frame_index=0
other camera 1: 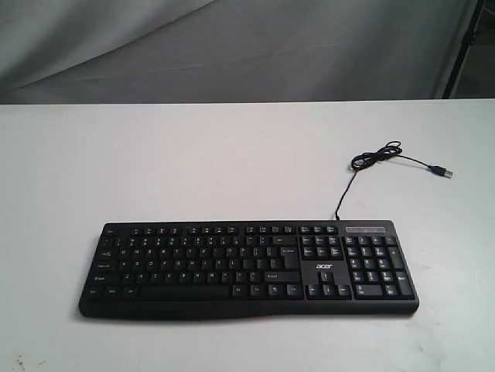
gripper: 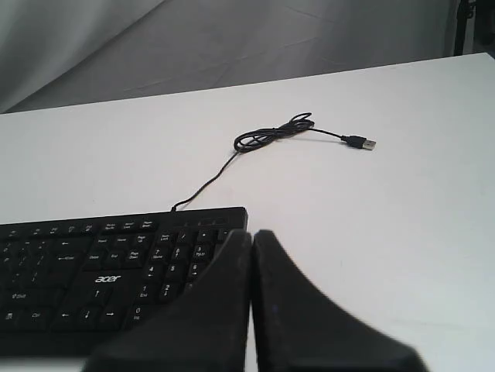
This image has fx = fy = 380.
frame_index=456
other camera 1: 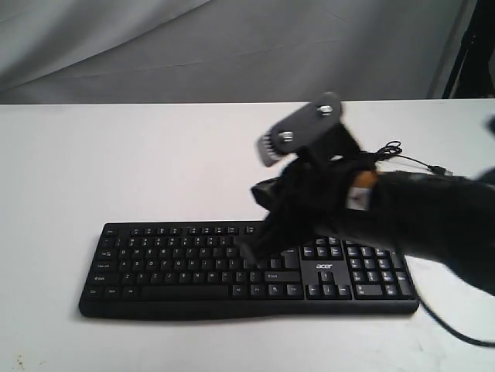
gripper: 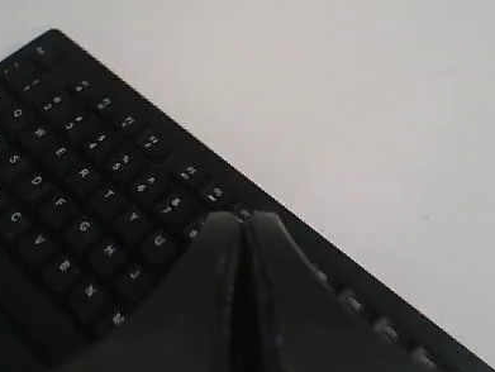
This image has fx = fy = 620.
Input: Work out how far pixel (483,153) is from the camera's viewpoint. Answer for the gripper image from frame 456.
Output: 0.367 meters
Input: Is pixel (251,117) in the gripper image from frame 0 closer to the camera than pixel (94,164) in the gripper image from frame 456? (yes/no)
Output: no
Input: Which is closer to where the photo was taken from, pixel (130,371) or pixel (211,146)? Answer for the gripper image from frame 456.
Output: pixel (130,371)
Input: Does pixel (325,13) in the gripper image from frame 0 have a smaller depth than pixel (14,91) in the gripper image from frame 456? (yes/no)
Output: no
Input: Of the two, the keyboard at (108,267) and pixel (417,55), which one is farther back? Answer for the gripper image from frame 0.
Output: pixel (417,55)
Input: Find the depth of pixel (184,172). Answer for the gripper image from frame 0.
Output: 0.484 meters
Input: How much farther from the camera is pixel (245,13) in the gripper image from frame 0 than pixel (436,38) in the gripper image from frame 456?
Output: 0.625 meters
